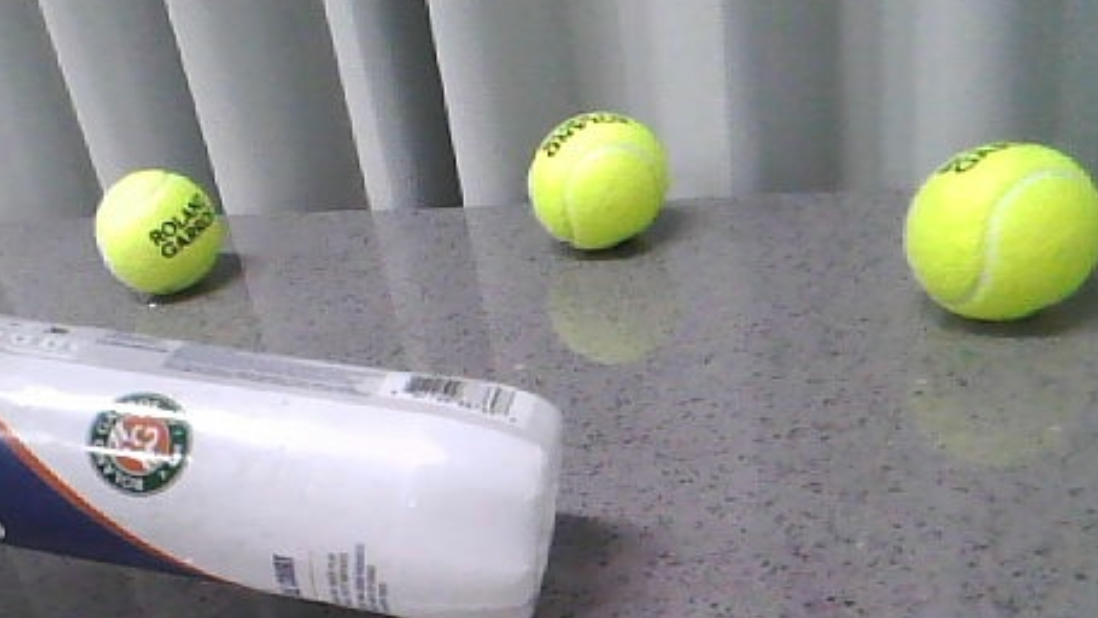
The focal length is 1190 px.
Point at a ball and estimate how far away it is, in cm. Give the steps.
Position in the image: (1007, 232)
Edge pixels: (967, 153), (1045, 308)
Apparent size = sqrt((1045 - 967)^2 + (308 - 153)^2) = 174 px
Real size: about 6.5 cm
Depth = focal length * real size / apparent size = 1190 * 6.5 / 174 = 44.5 cm
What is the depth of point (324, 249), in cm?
68.9
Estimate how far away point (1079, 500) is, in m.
0.364
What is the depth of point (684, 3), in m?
0.612
